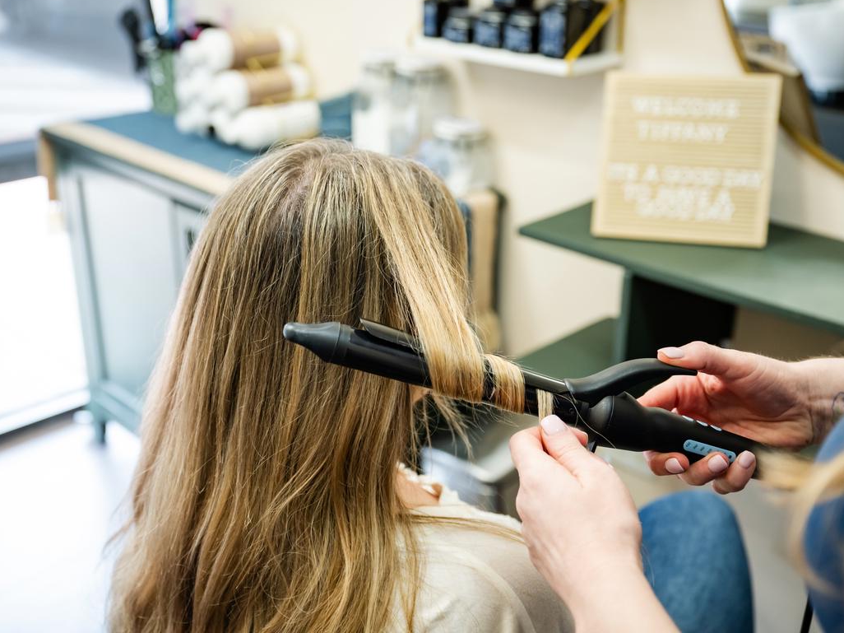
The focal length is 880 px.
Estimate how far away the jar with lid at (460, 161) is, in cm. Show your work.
Endpoints: (456, 118), (456, 197)
Real size ≈ 18.6 cm
Size in the image = 197 − 118 = 79 px
Distance from the camera = focal length × real size ÷ size in the image = 880 × 18.6 ÷ 79 = 207.2 cm
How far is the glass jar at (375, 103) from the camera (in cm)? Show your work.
Endpoints: (378, 53), (375, 152)
Real size ≈ 24.3 cm
Size in the image = √((378 − 375)² + (152 − 53)²) = 99 px
Distance from the camera = focal length × real size ÷ size in the image = 880 × 24.3 ÷ 99 = 216.0 cm
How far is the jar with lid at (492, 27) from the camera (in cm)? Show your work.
Endpoints: (490, 6), (490, 47)
Real size ≈ 8.6 cm
Size in the image = 47 − 6 = 41 px
Distance from the camera = focal length × real size ÷ size in the image = 880 × 8.6 ÷ 41 = 184.6 cm
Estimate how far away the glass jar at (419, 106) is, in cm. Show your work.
Endpoints: (412, 56), (410, 156)
Real size ≈ 24.4 cm
Size in the image = √((412 − 410)² + (156 − 56)²) = 100 px
Distance from the camera = focal length × real size ÷ size in the image = 880 × 24.4 ÷ 100 = 214.7 cm
